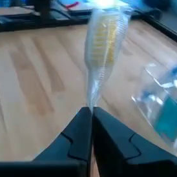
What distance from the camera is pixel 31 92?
0.396 meters

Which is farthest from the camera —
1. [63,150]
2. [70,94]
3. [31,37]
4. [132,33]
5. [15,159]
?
[132,33]

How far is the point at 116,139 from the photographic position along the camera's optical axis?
7.2 cm

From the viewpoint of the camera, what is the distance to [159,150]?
66 mm

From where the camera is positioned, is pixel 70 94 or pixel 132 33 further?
pixel 132 33

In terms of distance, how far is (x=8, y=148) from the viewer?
302 millimetres

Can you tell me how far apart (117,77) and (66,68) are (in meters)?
0.116

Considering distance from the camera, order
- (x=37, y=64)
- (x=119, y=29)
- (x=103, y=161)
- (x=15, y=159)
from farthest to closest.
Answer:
(x=37, y=64) > (x=15, y=159) > (x=119, y=29) > (x=103, y=161)

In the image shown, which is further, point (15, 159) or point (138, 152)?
point (15, 159)

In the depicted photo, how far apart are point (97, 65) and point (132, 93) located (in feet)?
1.120

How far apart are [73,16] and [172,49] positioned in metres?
0.304

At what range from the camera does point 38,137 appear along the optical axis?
32.6cm

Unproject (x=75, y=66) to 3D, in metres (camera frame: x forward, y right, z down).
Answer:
(0.479, -0.031, -0.051)

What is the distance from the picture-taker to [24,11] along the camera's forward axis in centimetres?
61.7

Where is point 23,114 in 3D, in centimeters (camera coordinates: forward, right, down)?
(35.3, -11.1, 4.4)

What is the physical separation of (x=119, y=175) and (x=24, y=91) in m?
0.353

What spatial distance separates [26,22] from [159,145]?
455mm

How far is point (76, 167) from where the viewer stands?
3.5 cm

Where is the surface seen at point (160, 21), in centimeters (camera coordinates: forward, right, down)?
(71.3, 24.0, -22.4)

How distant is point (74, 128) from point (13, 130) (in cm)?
27.8

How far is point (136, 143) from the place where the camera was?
7.0cm

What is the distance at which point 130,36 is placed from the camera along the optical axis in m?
0.626

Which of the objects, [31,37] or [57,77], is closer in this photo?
[57,77]
